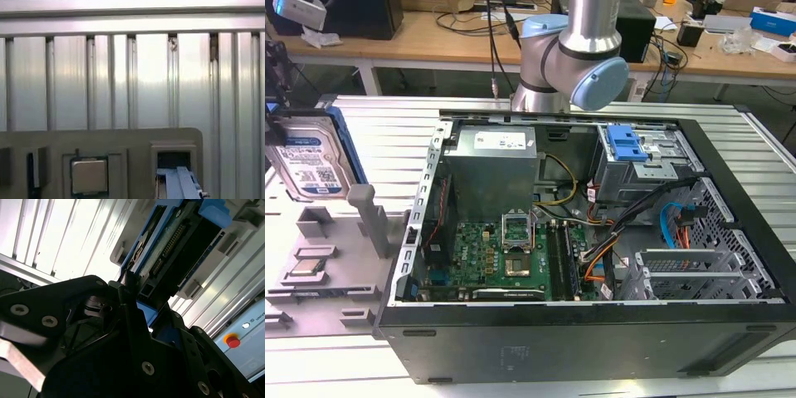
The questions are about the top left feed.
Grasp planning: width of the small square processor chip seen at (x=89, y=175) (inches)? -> About 1.3 in across.
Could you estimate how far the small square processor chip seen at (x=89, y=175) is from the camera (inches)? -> Estimated at 13.4 in.
